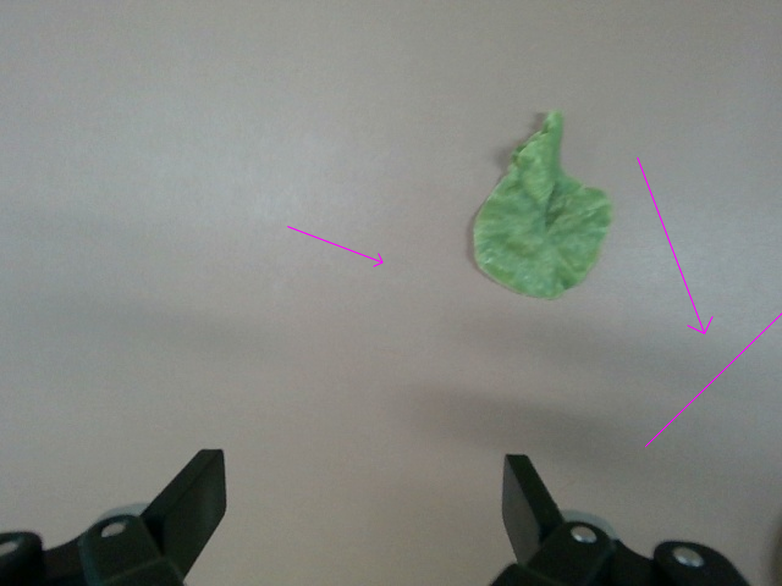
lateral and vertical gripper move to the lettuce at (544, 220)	Right: 132 millimetres, then up: 106 millimetres.
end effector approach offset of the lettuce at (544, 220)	233 millimetres.
